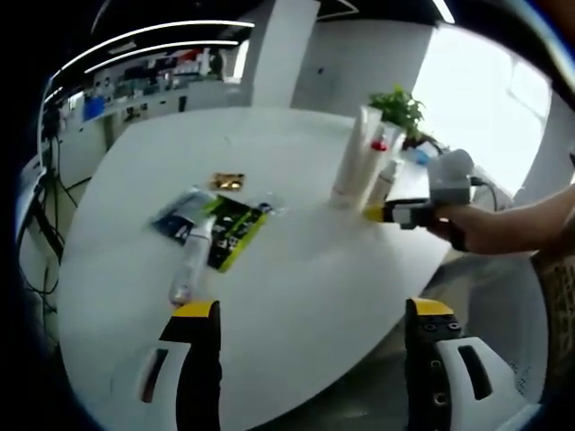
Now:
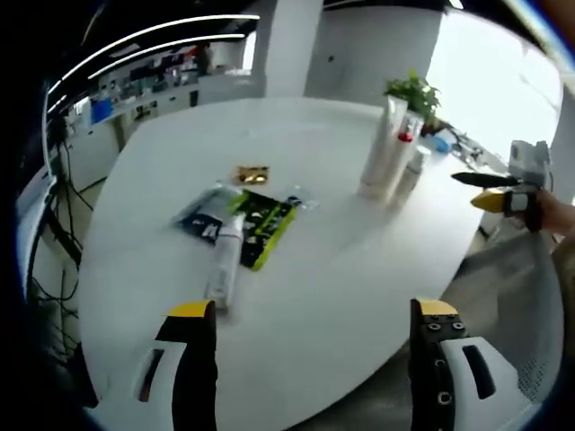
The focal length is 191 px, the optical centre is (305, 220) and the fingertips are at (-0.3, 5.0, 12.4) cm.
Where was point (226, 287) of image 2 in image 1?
[191, 286]
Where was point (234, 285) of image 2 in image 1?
[199, 284]
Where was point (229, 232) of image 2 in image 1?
[199, 232]
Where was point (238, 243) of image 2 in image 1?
[206, 244]
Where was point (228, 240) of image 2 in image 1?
[197, 240]
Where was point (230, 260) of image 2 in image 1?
[197, 260]
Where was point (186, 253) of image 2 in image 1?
[158, 253]
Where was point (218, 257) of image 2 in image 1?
[186, 256]
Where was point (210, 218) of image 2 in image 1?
[184, 220]
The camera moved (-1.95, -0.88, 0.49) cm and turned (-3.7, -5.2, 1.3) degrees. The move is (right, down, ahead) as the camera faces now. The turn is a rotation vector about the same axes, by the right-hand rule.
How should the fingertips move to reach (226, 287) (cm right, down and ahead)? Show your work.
Same point in image 1: (191, 286)
Lens distortion: too large to triangulate
Depth ≈ 16.0 cm
Right of the camera ≈ -7.4 cm
Down from the camera ≈ 6.3 cm
From the fingertips = (right, down, depth) - fingertips = (-7.4, 6.3, 16.0) - (-0.3, 5.0, 12.4) = (-7.1, 1.3, 3.6) cm
If I closed now, would that point be between the fingertips? no
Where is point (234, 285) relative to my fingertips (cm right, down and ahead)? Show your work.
Same point in image 1: (199, 284)
Lens distortion: too large to triangulate
Depth ≈ 19.1 cm
Right of the camera ≈ -7.8 cm
Down from the camera ≈ 7.1 cm
From the fingertips = (right, down, depth) - fingertips = (-7.8, 7.1, 19.1) - (-0.3, 5.0, 12.4) = (-7.5, 2.1, 6.7) cm
If I closed now, would that point be between the fingertips? no
